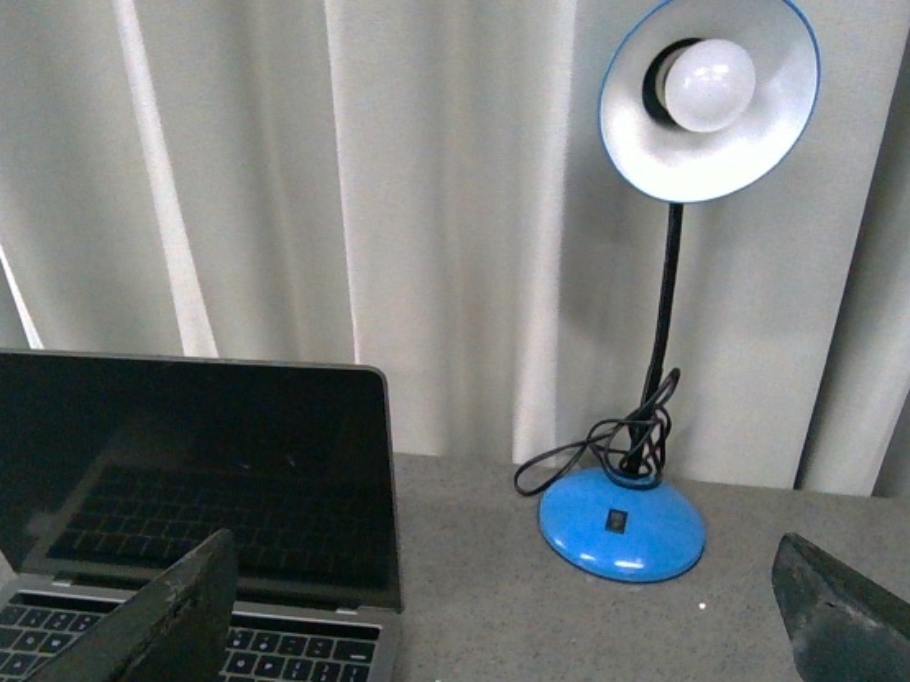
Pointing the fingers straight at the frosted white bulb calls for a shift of 5in to the right and 2in up.
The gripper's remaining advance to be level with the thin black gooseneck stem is 16in.
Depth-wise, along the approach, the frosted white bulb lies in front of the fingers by 13in.
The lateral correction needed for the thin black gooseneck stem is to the right.
